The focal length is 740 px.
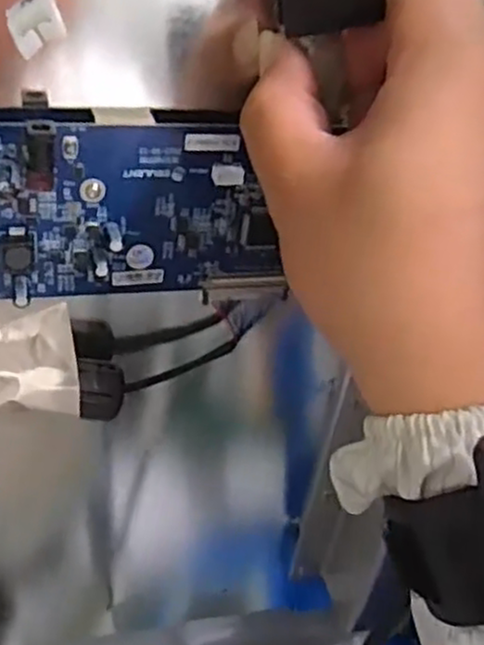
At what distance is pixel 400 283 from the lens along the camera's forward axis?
199 millimetres

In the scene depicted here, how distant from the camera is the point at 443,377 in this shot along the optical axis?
19.7 cm

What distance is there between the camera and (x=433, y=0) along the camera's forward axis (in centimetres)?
20.7

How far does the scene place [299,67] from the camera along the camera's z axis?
231 millimetres

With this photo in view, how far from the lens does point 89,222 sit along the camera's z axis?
0.26 metres

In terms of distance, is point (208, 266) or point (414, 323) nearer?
point (414, 323)

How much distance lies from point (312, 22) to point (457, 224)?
0.08 m

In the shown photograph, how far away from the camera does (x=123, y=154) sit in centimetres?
25.4

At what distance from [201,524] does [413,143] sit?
89.9 cm

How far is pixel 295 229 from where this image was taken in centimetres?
21.9

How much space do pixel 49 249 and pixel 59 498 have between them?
494 mm

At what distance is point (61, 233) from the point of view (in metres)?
0.26

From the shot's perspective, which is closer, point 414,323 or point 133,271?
point 414,323

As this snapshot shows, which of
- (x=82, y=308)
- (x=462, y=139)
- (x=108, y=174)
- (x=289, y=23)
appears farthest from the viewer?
(x=82, y=308)

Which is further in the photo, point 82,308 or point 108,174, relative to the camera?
point 82,308

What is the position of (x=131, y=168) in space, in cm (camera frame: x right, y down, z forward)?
(-3.9, -5.4, 25.7)

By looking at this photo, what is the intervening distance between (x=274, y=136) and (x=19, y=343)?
13.4 centimetres

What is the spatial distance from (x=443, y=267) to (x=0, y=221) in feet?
0.49

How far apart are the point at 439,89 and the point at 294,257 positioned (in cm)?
5.9

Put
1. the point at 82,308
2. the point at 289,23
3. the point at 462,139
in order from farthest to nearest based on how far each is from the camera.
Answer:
1. the point at 82,308
2. the point at 289,23
3. the point at 462,139

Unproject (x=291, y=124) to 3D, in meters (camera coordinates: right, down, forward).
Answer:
(0.014, -0.058, 0.221)

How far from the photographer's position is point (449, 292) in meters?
0.20

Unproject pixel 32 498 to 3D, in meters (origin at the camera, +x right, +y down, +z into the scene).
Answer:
(-0.192, 0.161, 0.657)
